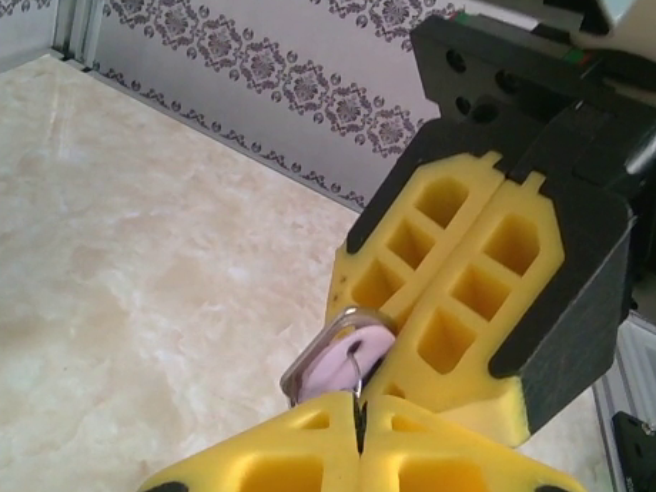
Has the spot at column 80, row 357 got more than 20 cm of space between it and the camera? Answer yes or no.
yes
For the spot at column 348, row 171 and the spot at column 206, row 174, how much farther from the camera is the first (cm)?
13.7 cm
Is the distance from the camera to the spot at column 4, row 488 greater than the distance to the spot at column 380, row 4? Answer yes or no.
no
